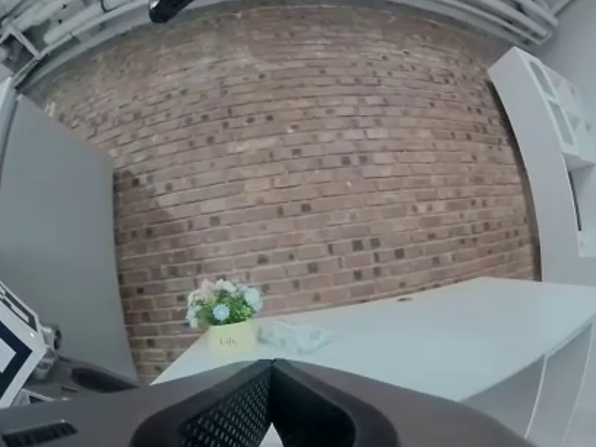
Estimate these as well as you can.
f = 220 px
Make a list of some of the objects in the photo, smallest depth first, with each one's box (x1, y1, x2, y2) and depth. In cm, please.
clear plastic bag: [259, 320, 333, 355], 46.2 cm
flower in yellow pot: [186, 279, 263, 354], 49.0 cm

